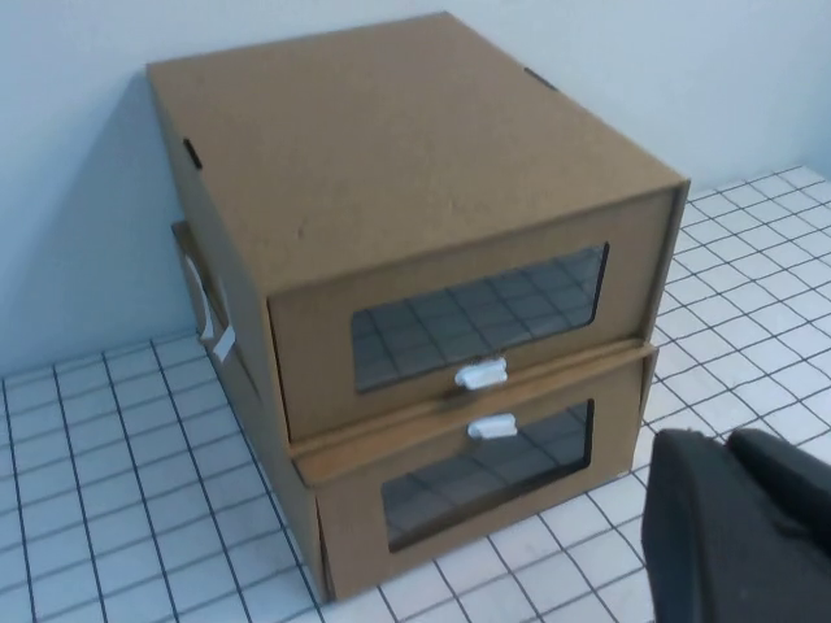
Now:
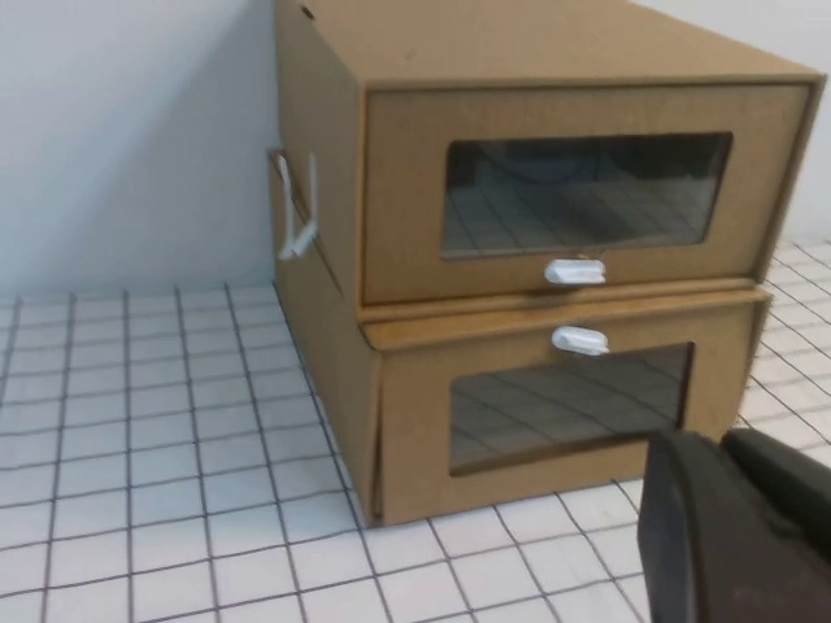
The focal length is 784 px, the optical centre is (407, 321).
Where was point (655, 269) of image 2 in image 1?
[551, 351]
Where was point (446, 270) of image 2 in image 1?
[363, 401]
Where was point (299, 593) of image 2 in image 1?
out of view
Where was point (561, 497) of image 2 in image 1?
[491, 538]
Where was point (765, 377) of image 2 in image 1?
[664, 369]
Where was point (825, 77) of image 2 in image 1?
[688, 181]
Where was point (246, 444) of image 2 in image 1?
[202, 530]
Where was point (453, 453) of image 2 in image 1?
[391, 535]
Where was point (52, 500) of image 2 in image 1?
out of view
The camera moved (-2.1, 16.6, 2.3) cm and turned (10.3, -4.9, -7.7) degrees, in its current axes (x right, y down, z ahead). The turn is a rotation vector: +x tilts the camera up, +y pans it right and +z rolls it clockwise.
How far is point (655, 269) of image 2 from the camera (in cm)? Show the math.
Match in image 1: (551, 351)
Lens distortion: small
With the camera's turn undone = (551, 351) rotated by (-10.3, 4.9, 7.7) degrees = (611, 521)
Parallax in y = 521 - 269 = 252 px
Pixels from centre = 521 - 321 = 200 px
Depth = (focal length × move down - pixels from centre × move ahead) / parallax = (784 × 16.6 - 200 × 2.3) / 252 = (13014.4 - 460) / 252 = 12554.4 / 252 = 49.8 cm
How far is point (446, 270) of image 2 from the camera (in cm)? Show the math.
Match in image 1: (363, 401)
Lens distortion: small
With the camera's turn undone = (363, 401) rotated by (-10.3, 4.9, 7.7) degrees = (409, 545)
Parallax in y = 545 - 270 = 275 px
Pixels from centre = 545 - 321 = 224 px
Depth = (focal length × move down - pixels from centre × move ahead) / parallax = (784 × 16.6 - 224 × 2.3) / 275 = (13014.4 - 515.2) / 275 = 12499.2 / 275 = 45.5 cm
